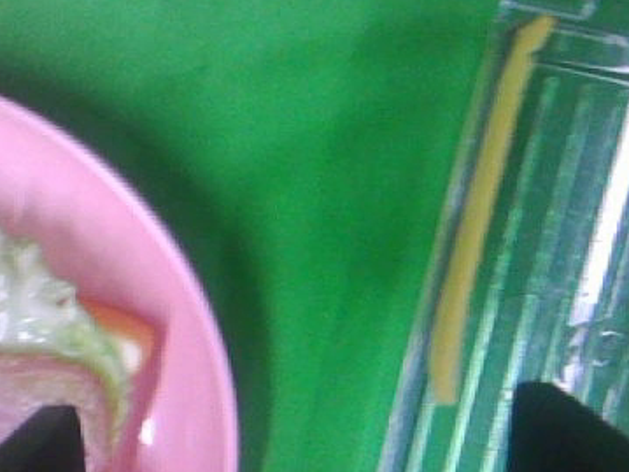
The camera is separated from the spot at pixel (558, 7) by 0.218 metres.
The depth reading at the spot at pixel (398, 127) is 0.265 metres.
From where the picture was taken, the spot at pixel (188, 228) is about 0.268 metres away.
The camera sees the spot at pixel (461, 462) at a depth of 0.279 metres.
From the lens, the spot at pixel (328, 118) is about 0.265 metres away.
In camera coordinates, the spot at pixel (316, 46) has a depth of 0.262 metres.
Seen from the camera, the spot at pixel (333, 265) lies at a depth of 0.271 metres.
